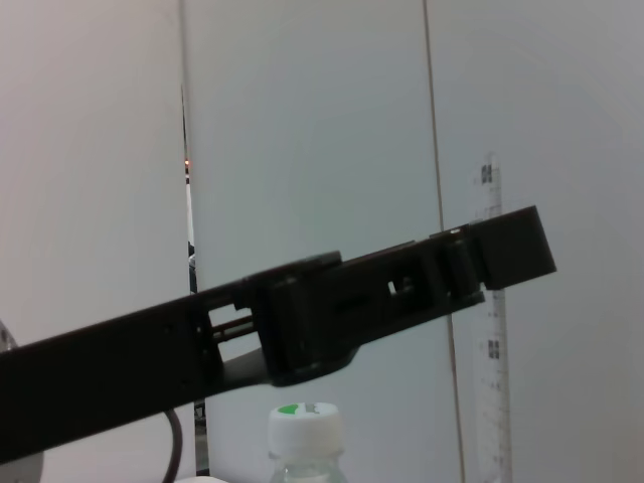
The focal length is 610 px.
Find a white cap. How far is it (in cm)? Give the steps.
Pixel: (306, 425)
Endpoints: (268, 431), (342, 429)
Apparent size = sqrt((342 - 268)**2 + (431 - 429)**2) = 74 px
True size ~ 3.1 cm
Depth = focal length * true size / apparent size = 610 * 3.1 / 74 = 25.6 cm
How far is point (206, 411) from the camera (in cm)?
79.4
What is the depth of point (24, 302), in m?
0.660
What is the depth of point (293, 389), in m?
0.665
